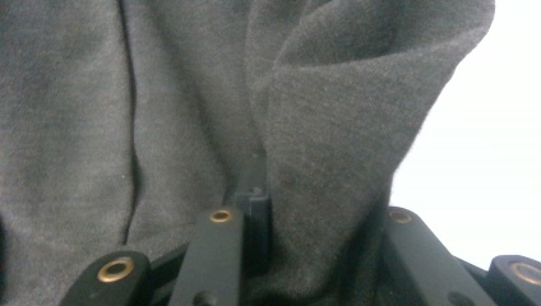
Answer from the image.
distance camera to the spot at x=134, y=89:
0.143 m
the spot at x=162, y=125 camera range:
0.139 m
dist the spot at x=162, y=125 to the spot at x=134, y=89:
0.026 m
